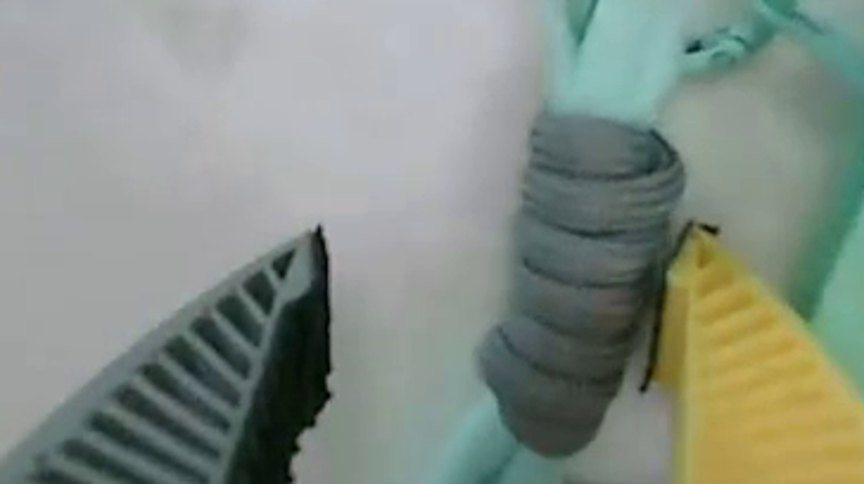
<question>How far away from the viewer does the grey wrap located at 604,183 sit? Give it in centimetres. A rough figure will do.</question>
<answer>11 centimetres</answer>
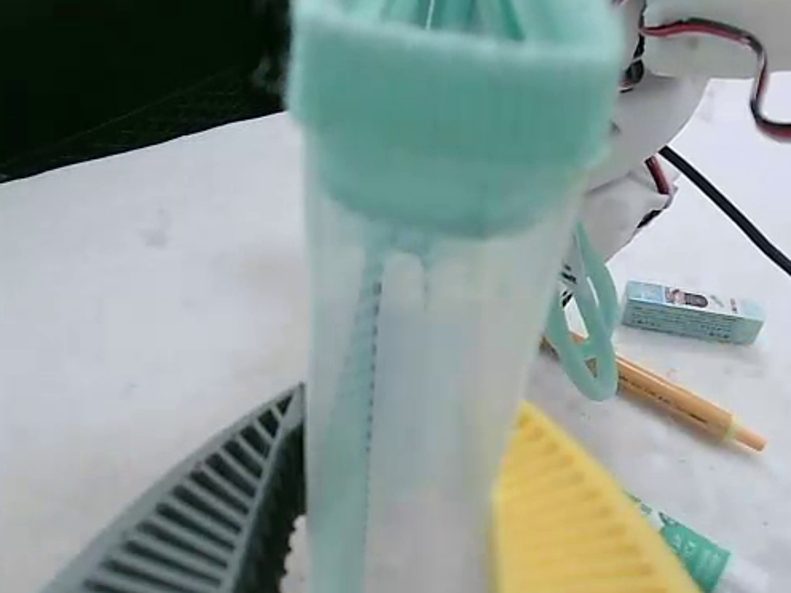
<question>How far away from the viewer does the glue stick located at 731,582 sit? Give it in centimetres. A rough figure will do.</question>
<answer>22 centimetres</answer>
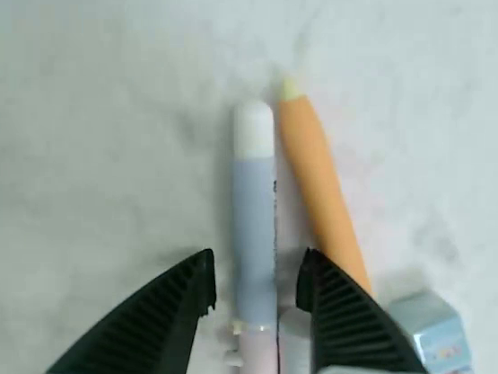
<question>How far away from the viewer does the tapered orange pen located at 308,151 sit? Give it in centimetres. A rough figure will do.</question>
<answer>11 centimetres</answer>
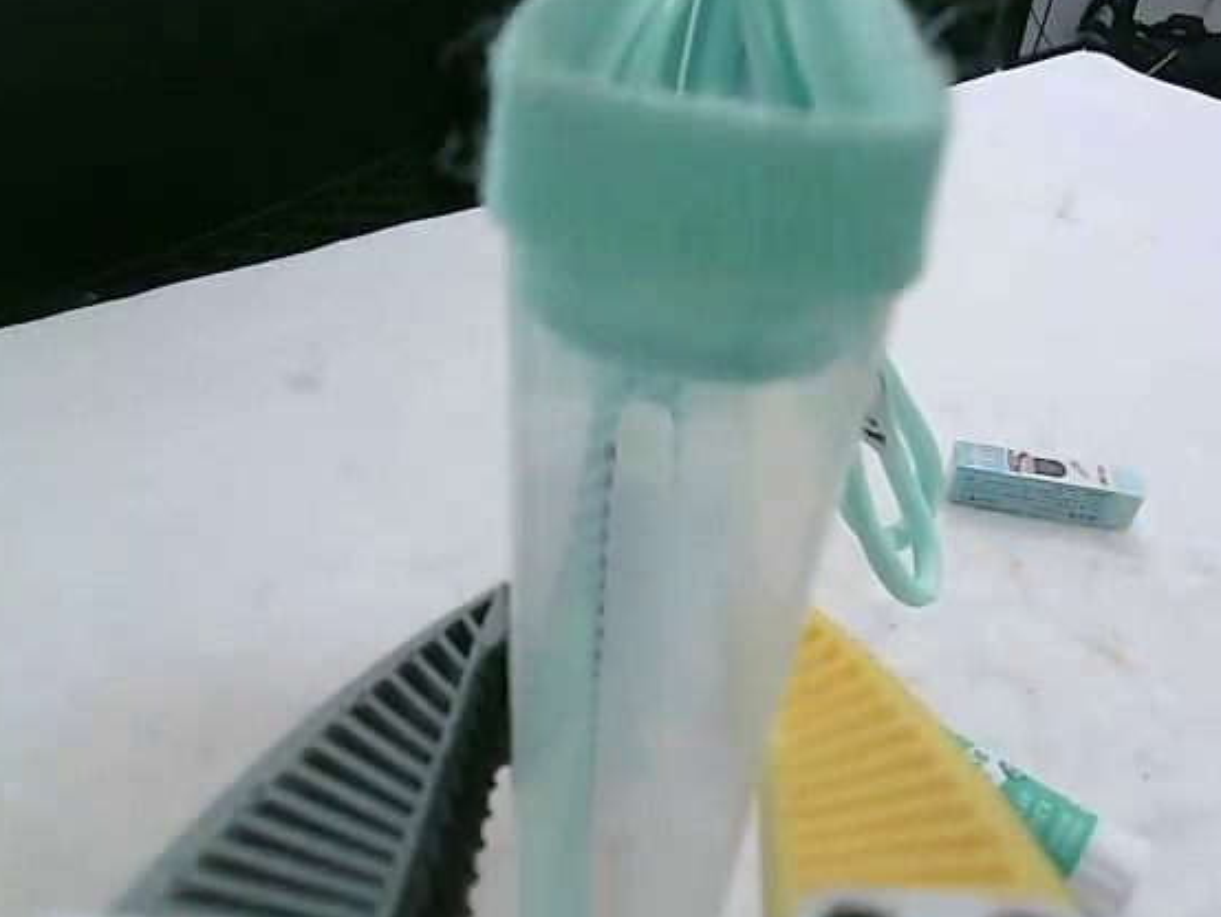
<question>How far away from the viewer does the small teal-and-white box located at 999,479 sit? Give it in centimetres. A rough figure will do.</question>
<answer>31 centimetres</answer>
